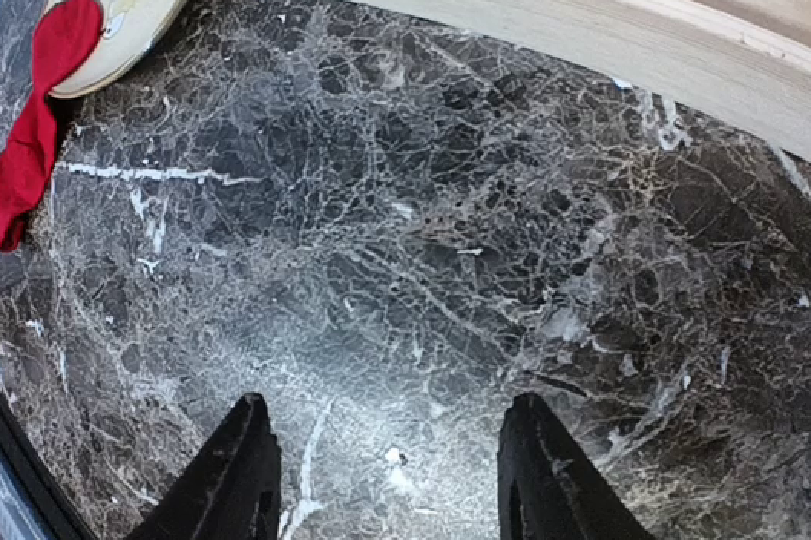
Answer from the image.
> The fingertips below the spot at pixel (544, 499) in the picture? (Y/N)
N
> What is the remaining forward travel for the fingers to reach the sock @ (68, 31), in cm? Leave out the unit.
27.0
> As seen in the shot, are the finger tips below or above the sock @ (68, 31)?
below
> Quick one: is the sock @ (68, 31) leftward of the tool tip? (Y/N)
Y
